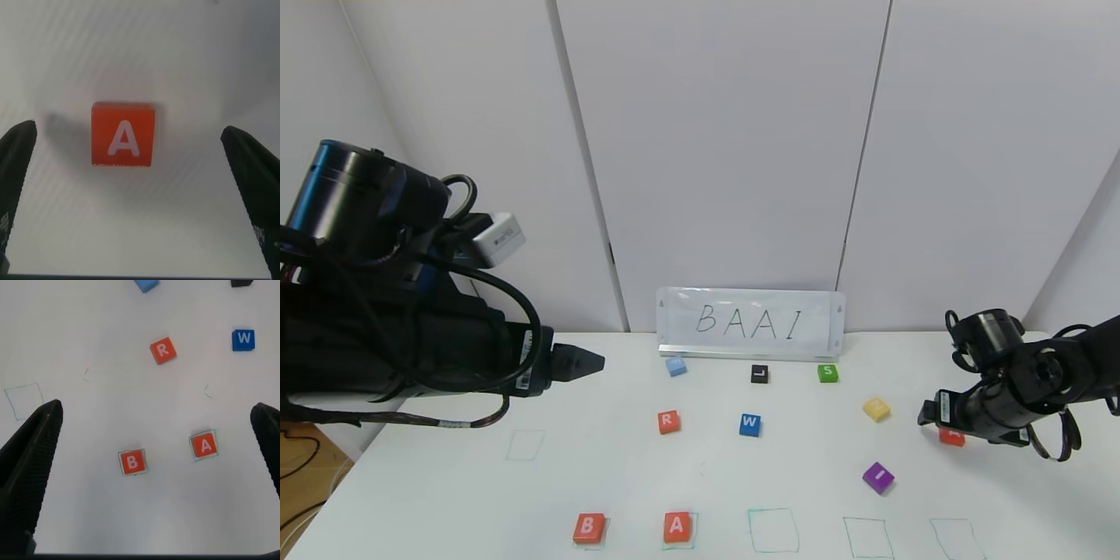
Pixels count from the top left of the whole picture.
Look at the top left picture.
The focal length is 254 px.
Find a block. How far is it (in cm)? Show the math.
Pixel: (123, 134)
Edge pixels: (91, 134), (153, 134)
Apparent size = 153 - 91 = 62 px
Physical size: about 3.0 cm
Distance from the camera = focal length * physical size / apparent size = 254 * 3.0 / 62 = 12.3 cm
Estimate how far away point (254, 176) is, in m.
0.098
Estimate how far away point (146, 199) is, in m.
0.151
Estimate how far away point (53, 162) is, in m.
0.144
